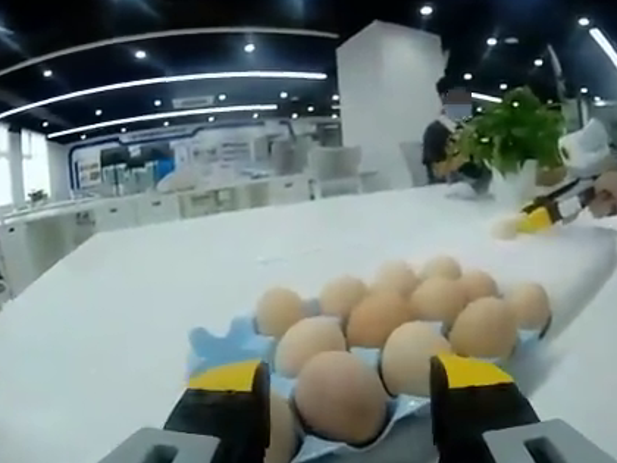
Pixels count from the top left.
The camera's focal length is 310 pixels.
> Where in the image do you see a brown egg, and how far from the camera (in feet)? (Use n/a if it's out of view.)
338,397, 0.4 ft
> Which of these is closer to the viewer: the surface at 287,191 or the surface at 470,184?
It looks like the surface at 470,184 is nearer.
